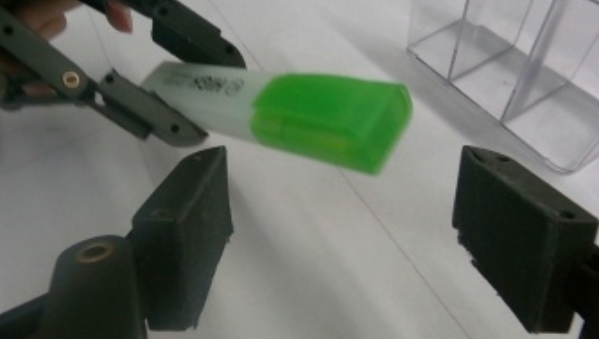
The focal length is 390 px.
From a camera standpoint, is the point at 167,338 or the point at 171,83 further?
the point at 167,338

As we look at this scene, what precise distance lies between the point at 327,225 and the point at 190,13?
0.114 m

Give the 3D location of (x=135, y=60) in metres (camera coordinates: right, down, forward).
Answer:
(-0.122, -0.081, 0.288)

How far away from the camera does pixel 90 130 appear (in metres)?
0.252

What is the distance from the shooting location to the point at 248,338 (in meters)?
0.170

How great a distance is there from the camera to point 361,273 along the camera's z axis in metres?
0.179

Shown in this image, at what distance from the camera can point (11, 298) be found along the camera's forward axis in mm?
194

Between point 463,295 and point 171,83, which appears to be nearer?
point 171,83

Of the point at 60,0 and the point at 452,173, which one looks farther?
the point at 452,173

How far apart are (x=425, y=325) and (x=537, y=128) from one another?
0.116 metres

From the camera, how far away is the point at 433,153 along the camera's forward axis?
21.0 centimetres

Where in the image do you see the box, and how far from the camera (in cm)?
(556,52), 15.9 cm

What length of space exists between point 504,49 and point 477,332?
0.130 m

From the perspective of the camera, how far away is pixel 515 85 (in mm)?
189

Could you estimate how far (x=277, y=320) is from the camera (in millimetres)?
173

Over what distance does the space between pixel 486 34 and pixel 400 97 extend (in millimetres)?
124

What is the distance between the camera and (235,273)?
0.187 metres

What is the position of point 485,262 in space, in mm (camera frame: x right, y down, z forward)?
(41, 21, 86)

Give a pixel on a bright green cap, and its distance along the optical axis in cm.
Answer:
(329, 121), 9.8 cm
